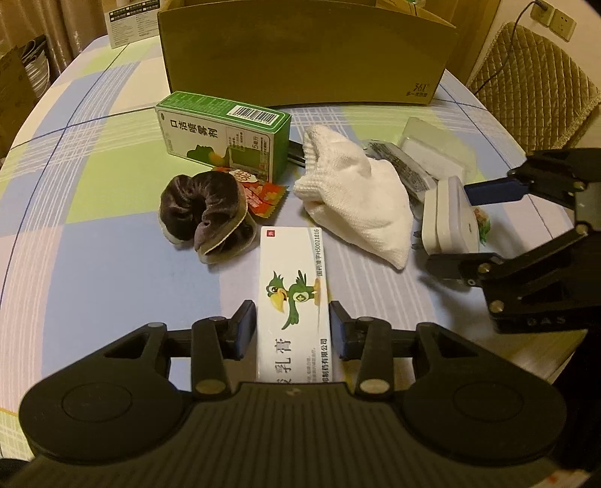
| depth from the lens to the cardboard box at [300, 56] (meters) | 0.237 |
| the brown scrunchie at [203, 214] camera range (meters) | 0.177 |
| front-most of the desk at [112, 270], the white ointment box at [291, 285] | white ointment box |
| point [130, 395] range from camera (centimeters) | 5.0 |
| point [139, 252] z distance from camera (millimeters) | 186 |
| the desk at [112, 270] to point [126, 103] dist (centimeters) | 24.7 |
